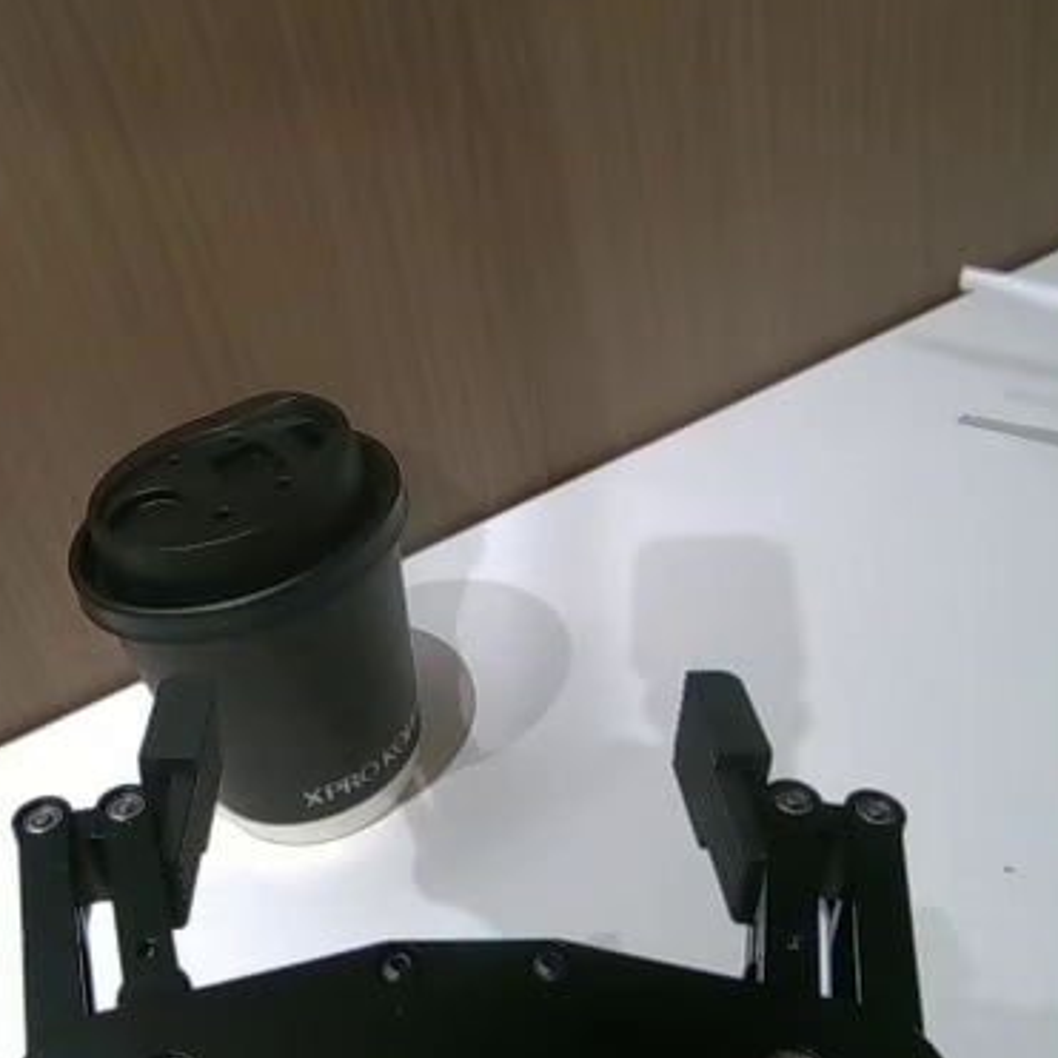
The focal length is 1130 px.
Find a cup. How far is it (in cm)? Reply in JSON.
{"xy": [258, 617], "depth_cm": 26.1}
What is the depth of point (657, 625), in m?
0.366
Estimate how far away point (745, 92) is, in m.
0.424
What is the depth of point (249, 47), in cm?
33.7
